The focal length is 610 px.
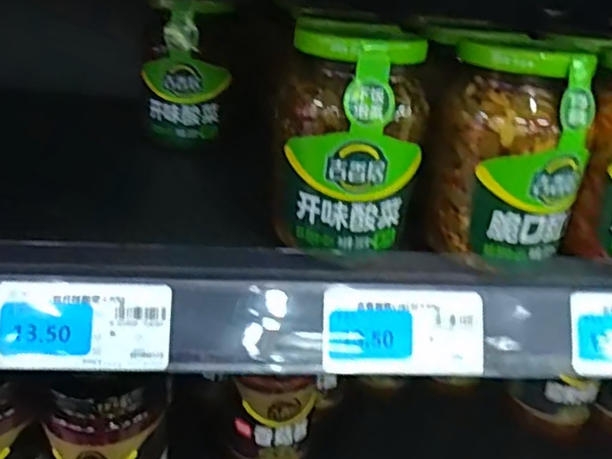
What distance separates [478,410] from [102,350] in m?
0.368

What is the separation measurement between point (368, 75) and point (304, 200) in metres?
0.070

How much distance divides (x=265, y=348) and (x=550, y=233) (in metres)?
0.152

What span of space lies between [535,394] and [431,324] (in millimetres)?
244

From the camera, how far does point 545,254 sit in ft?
1.044

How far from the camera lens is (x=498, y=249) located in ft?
1.023

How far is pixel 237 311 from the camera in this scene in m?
0.294

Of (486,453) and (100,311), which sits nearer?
(100,311)

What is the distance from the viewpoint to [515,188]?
295mm

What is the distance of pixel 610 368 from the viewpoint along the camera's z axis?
0.322 m

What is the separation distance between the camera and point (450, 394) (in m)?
0.541

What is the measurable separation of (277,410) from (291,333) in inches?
5.18

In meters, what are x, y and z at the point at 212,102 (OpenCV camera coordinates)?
(-0.070, -0.096, 0.442)

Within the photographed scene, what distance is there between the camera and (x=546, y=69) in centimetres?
27.4

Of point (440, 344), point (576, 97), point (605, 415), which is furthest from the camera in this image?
point (605, 415)

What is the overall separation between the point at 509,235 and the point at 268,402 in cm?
19.5

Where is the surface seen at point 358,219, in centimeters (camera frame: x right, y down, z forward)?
(2.5, -0.6, 29.8)

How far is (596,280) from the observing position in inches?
12.90

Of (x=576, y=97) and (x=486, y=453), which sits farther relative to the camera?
(x=486, y=453)

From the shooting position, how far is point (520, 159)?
0.288 meters

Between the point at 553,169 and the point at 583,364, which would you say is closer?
the point at 553,169

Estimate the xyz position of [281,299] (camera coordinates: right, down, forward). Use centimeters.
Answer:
(-1.2, 3.3, 29.8)

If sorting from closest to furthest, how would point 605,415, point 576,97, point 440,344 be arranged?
point 576,97, point 440,344, point 605,415
